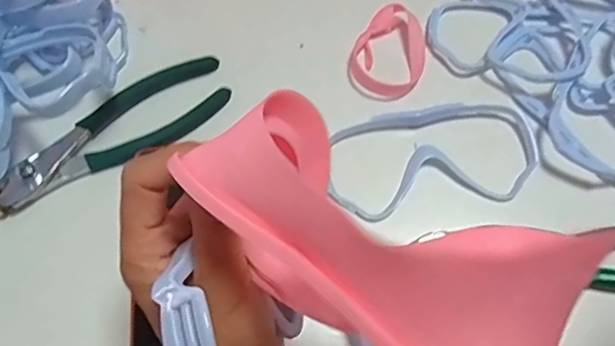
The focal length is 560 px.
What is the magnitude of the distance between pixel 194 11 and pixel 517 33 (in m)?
0.26

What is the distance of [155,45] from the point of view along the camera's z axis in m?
0.44

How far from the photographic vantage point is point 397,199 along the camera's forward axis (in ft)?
1.26

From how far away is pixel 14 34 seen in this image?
393mm

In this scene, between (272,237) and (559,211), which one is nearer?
(272,237)

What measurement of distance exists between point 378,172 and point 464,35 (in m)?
0.14

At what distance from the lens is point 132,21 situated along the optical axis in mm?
451

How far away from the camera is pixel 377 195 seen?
1.257ft

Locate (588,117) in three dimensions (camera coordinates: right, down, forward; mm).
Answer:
(198, -39, 403)

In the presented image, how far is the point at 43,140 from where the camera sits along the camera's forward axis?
404mm

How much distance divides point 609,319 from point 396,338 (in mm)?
242

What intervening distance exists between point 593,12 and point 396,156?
0.20 m

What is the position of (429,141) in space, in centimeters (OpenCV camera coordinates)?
(8.5, -2.2, 39.7)

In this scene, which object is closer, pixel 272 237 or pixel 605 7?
pixel 272 237

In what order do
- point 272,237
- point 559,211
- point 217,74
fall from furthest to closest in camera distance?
point 217,74 > point 559,211 > point 272,237

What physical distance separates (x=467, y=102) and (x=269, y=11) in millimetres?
174

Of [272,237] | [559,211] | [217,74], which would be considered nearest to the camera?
[272,237]

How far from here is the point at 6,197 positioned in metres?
0.38

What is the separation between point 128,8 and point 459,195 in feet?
0.99

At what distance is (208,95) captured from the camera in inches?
16.23

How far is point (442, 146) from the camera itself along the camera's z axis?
0.40m

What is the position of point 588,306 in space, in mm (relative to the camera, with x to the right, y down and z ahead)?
(169, 80, 346)

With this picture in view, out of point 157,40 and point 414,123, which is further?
point 157,40
